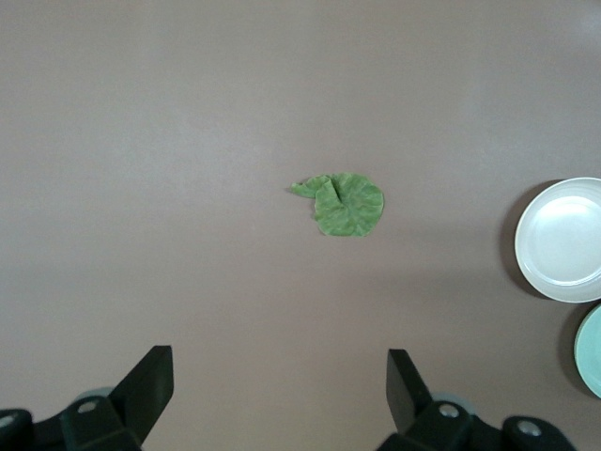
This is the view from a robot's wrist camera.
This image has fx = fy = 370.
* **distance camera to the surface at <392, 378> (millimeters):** 142
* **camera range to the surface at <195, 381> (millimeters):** 639
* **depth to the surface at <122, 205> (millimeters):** 612
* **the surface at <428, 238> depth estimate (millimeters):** 600
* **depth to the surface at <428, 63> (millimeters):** 572
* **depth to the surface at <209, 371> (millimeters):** 636
